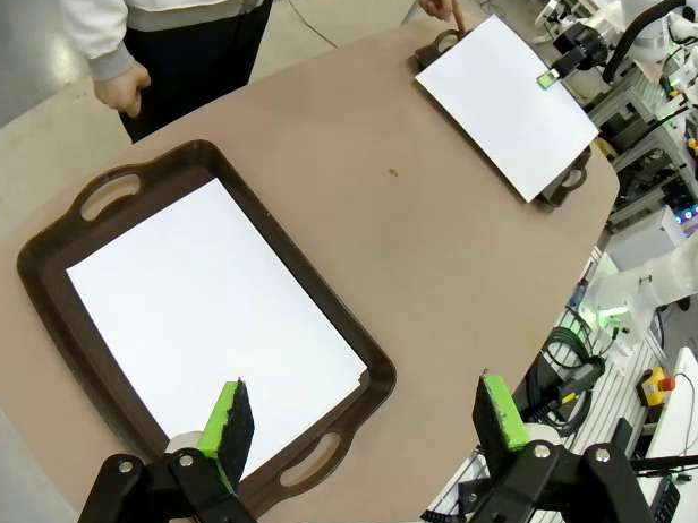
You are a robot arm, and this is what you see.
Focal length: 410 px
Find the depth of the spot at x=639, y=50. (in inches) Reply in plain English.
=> The z-distance from the camera to the spot at x=639, y=50 is 21.0in.
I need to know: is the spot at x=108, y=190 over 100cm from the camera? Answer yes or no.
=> no
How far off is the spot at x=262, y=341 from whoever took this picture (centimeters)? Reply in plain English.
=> In camera coordinates, the spot at x=262, y=341 has a depth of 44.8cm.
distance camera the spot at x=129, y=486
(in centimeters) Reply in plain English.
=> Seen from the camera, the spot at x=129, y=486 lies at a depth of 7.8cm.
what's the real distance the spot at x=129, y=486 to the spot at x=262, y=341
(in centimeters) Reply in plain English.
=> Measured point to point, the spot at x=129, y=486 and the spot at x=262, y=341 are 37.4cm apart.
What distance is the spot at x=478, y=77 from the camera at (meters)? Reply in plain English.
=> The distance between the lens and the spot at x=478, y=77 is 0.649m.
